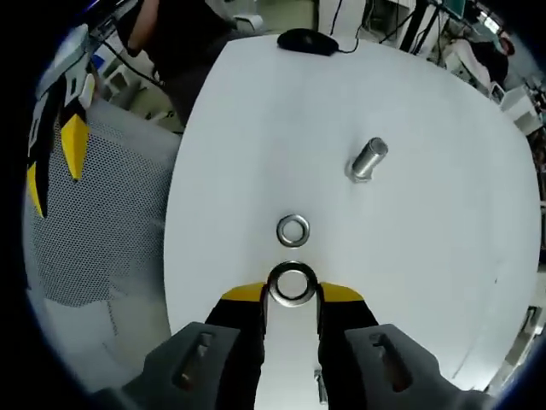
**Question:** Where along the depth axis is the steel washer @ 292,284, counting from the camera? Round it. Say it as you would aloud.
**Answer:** nineteen centimetres

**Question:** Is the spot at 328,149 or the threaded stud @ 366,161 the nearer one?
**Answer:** the threaded stud @ 366,161

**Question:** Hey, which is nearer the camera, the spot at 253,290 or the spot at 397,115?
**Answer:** the spot at 253,290

